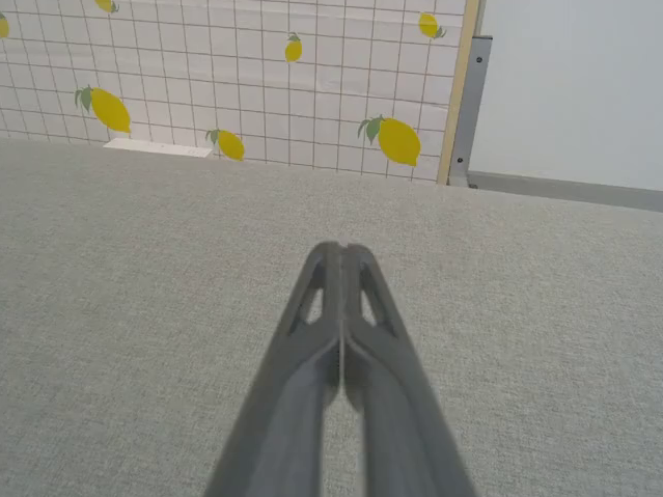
**Question:** Please tell me the depth of the spot at pixel (0, 362) as seen from the camera. In millimeters, please. A rough figure will do.
**Answer:** 261

**Question:** Please tell me the depth of the spot at pixel (559, 334) as seen from the camera. In millimeters, please. A rough figure will do.
**Answer:** 298

**Question:** Please tell me the depth of the spot at pixel (73, 409) as seen from the camera. In millimeters, please. A rough figure will do.
**Answer:** 243

